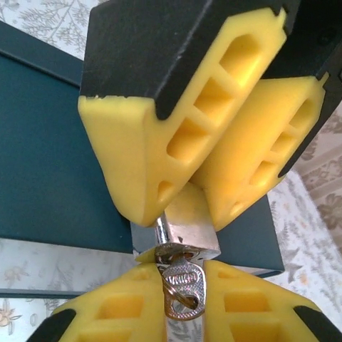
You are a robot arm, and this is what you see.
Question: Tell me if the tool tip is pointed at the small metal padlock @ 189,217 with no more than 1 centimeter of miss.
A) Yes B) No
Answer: B

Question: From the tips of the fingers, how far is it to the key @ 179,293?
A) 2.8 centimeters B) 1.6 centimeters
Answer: B

